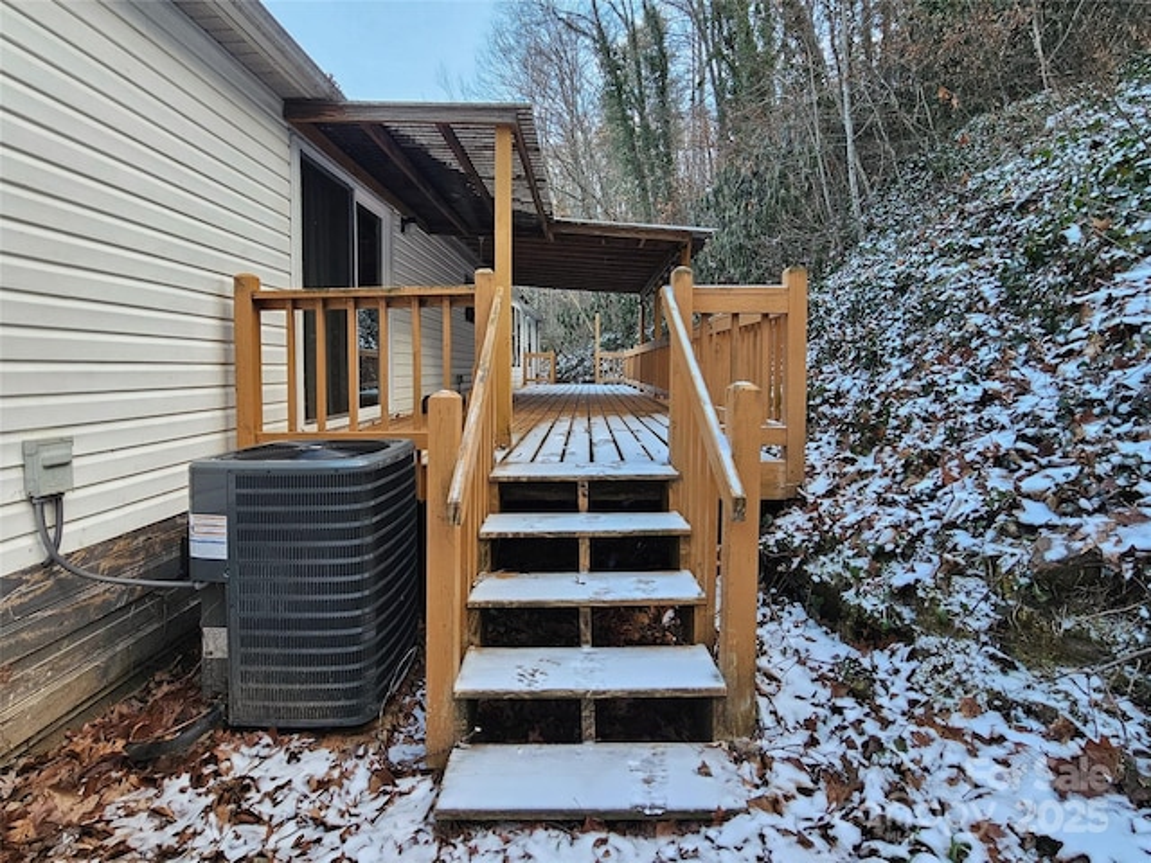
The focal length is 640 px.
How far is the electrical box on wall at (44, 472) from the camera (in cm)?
257.2
